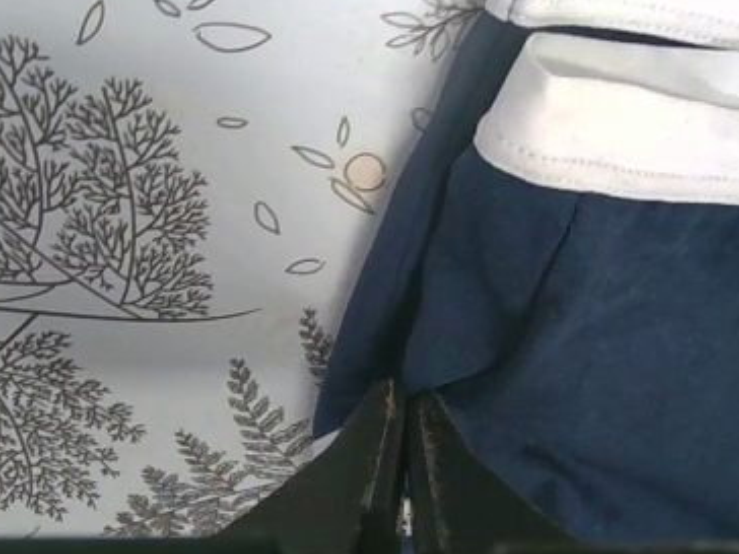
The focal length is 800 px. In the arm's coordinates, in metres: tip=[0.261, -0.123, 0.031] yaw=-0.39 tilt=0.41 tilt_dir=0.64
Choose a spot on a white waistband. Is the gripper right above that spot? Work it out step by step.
White waistband: pixel (606, 118)
Spot straight below the gripper: (395, 377)
Error right in the picture: about 0.036 m
Error up in the picture: about 0.052 m
Picture right, in the arm's axes = (cos(yaw), sin(yaw)) = (cos(-0.39), sin(-0.39)) = (0.925, -0.380)
Picture up, in the arm's axes = (-sin(yaw), cos(yaw)) = (0.380, 0.925)
Move = error right * picture right + error up * picture up = 0.036 * (0.925, -0.380) + 0.052 * (0.380, 0.925) = (0.053, 0.034) m
Target = tip + move = (0.261, -0.123) + (0.053, 0.034) = (0.314, -0.089) m
Distance to move = sqrt(0.053^2 + 0.034^2) = 0.063 m
Lined up (within 0.02 m)? 0.063 >= 0.02, so no
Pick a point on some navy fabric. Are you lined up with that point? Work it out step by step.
Navy fabric: pixel (675, 372)
Spot straight below the gripper: (395, 377)
Error right in the picture: about 0.063 m
Error up in the picture: about -0.009 m
Picture right, in the arm's axes = (cos(yaw), sin(yaw)) = (cos(-0.39), sin(-0.39)) = (0.925, -0.380)
Picture up, in the arm's axes = (-sin(yaw), cos(yaw)) = (0.380, 0.925)
Move = error right * picture right + error up * picture up = 0.063 * (0.925, -0.380) + (-0.009) * (0.380, 0.925) = (0.055, -0.032) m
Target = tip + move = (0.261, -0.123) + (0.055, -0.032) = (0.316, -0.155) m
Distance to move = sqrt(0.055^2 + (-0.032)^2) = 0.064 m
Lined up (within 0.02 m)? 0.064 >= 0.02, so no
